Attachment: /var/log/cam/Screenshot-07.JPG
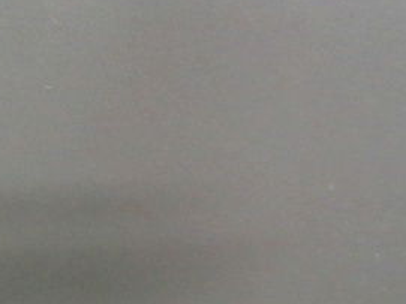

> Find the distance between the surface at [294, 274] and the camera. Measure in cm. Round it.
59 centimeters
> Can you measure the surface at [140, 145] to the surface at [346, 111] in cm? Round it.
20 centimeters
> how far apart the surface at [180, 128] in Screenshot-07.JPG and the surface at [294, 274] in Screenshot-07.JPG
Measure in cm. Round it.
19 centimeters
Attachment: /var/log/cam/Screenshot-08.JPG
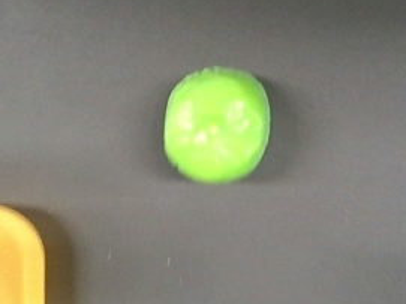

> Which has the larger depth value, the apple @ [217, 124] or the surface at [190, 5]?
the surface at [190, 5]
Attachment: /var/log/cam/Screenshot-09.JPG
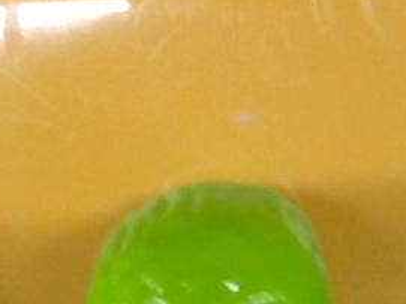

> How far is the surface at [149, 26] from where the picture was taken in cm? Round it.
18 centimeters
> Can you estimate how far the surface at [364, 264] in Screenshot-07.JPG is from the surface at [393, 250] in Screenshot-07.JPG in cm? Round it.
3 centimeters
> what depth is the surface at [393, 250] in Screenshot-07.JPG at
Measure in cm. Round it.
58 centimeters
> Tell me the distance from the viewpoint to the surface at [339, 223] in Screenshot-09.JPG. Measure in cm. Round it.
18 centimeters
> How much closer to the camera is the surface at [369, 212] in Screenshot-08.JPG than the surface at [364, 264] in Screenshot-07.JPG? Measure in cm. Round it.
18 centimeters
